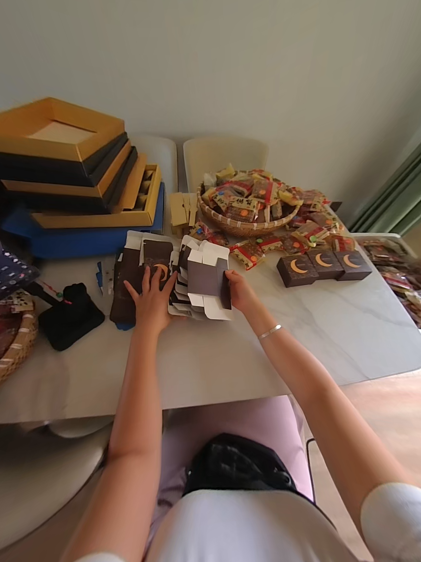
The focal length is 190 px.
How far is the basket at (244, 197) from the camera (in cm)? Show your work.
Opposite edges: (197, 201), (303, 201)
Physical size ≈ 37.4 cm
Size in the image = 303 - 197 = 106 px
Depth = focal length · physical size / size in the image = 190 · 37.4 / 106 = 67.0 cm
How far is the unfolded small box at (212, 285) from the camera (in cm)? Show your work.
Opposite edges: (208, 241), (209, 319)
Physical size ≈ 19.7 cm
Size in the image = √((209 - 208)² + (319 - 241)²) = 78 px
Depth = focal length · physical size / size in the image = 190 · 19.7 / 78 = 48.0 cm
